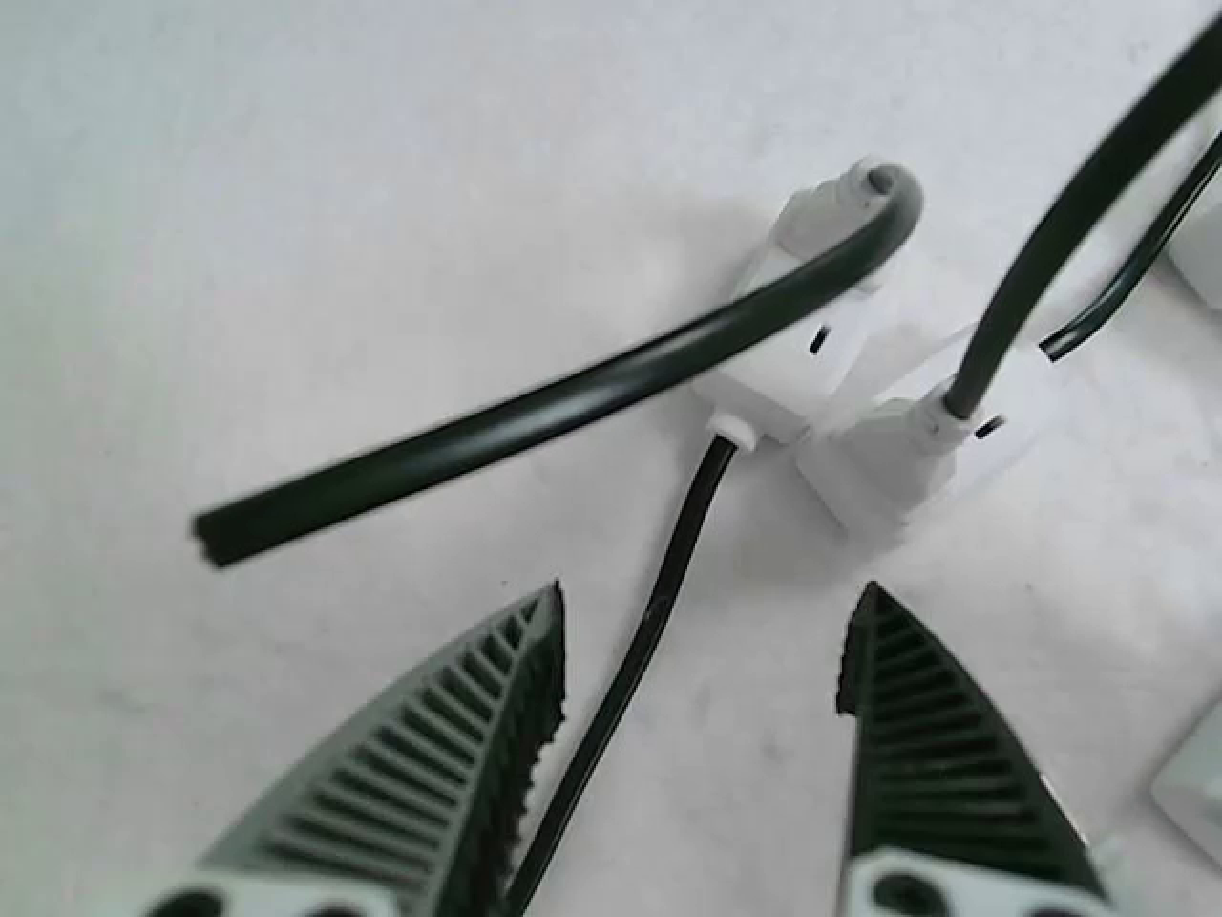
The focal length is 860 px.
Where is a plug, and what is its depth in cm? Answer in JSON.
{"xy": [898, 459], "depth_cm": 16.8}
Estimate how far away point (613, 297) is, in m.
0.214
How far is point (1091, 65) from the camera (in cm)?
23.7
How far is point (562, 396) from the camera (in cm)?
8.8
